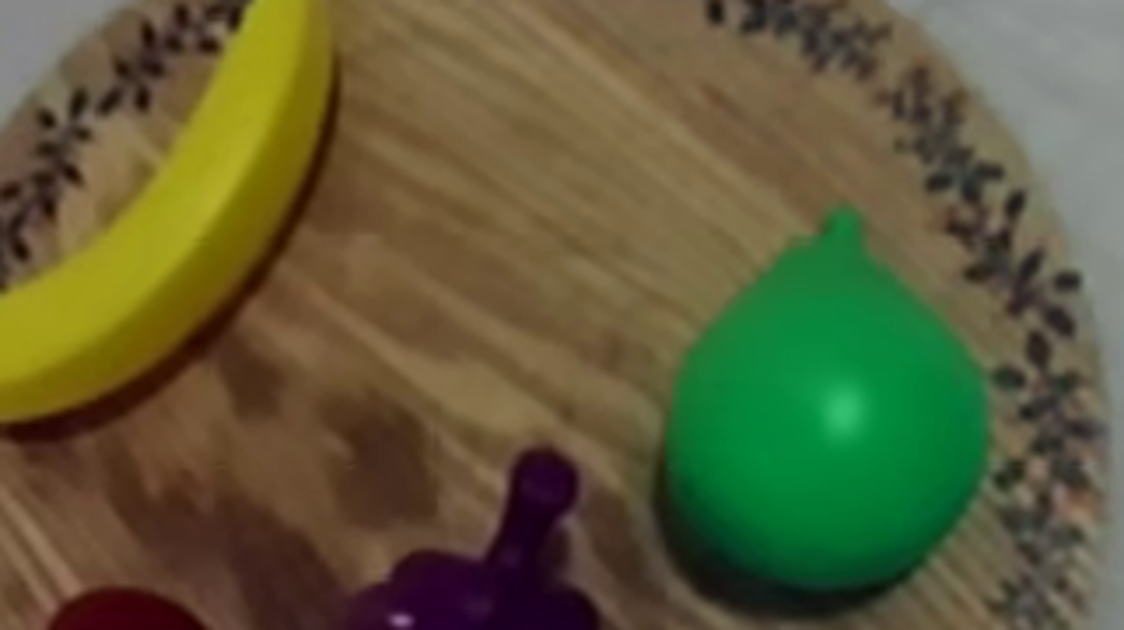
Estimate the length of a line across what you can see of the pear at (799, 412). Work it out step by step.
Actual size ~ 6.7 cm
Opposite edges: (718, 316), (924, 559)
Size in pixels = sqrt((924 - 718)**2 + (559 - 316)**2) = 319 px
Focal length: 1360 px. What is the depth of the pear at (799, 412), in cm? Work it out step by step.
Distance = focal length * actual size / size in pixels = 1360 * 6.7 / 319 = 28.6 cm
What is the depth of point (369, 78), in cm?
36.2
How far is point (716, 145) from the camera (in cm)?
35.2
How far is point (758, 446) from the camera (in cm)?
27.3
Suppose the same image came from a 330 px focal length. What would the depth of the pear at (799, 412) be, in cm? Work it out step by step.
Distance = focal length * actual size / size in pixels = 330 * 6.7 / 319 = 6.9 cm
